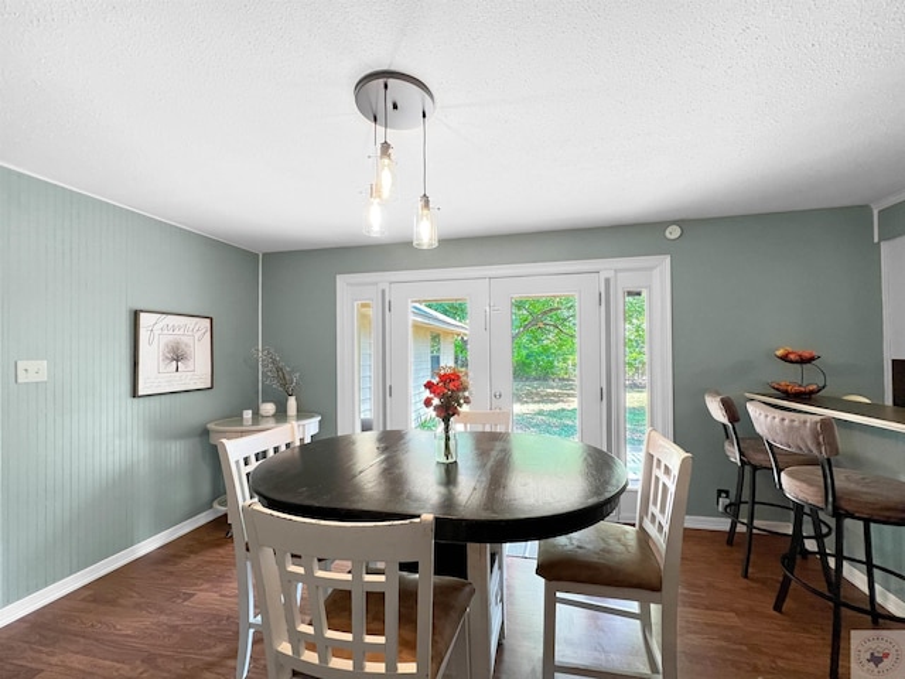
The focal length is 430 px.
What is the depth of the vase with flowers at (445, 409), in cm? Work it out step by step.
Opposite edges: (446, 366), (445, 462)
Real size ≈ 37.2 cm
Apparent size = √((446 - 445)² + (462 - 366)²) = 96 px
Depth = focal length × real size / apparent size = 430 × 37.2 / 96 = 166.6 cm
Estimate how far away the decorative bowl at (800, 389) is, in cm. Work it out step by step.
Opposite edges: (769, 385), (822, 390)
Real size ≈ 32.7 cm
Apparent size = √((822 - 769)² + (390 - 385)²) = 53 px
Depth = focal length × real size / apparent size = 430 × 32.7 / 53 = 265.3 cm
